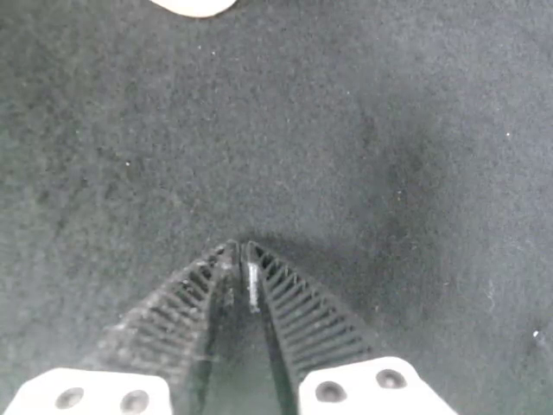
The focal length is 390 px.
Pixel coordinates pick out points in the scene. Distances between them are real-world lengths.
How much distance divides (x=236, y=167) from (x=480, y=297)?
0.11 metres

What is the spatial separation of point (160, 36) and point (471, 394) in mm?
173

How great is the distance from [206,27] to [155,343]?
0.327 ft

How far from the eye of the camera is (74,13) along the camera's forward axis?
0.391 feet

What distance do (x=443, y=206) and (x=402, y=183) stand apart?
2.0cm

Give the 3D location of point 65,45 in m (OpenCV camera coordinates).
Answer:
(-0.069, -0.049, 0.118)

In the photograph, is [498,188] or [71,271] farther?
[498,188]

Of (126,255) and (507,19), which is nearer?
(126,255)

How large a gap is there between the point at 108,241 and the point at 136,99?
45 millimetres

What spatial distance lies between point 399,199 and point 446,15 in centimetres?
7.7

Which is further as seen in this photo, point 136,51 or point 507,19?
point 507,19

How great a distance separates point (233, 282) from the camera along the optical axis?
5.00 inches

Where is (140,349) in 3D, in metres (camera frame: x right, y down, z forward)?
(-0.034, 0.032, 0.087)

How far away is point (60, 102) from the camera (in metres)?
0.12

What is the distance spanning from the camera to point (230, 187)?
0.428 ft

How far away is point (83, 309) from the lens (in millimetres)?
122

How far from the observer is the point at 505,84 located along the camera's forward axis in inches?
6.40

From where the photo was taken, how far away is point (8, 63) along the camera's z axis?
11.4cm

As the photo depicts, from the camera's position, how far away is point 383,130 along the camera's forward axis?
0.482 feet

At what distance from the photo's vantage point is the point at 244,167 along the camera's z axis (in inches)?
5.20

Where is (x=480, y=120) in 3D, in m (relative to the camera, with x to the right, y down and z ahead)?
(0.077, -0.035, 0.159)
